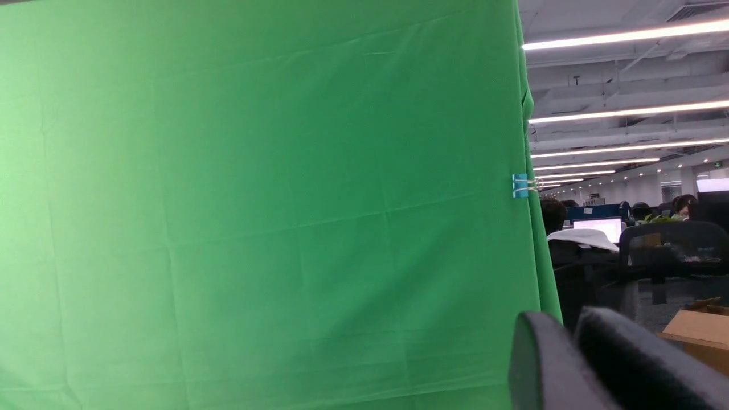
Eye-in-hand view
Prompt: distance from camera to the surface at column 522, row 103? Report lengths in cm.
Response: 69.6 centimetres.

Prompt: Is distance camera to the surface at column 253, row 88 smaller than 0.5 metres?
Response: No.

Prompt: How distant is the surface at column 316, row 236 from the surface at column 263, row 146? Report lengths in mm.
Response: 150 millimetres.

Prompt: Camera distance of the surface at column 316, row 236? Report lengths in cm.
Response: 73.3 centimetres.

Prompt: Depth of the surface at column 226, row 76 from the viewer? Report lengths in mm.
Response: 743 millimetres.

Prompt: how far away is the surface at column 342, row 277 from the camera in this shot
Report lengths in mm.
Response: 729 millimetres.

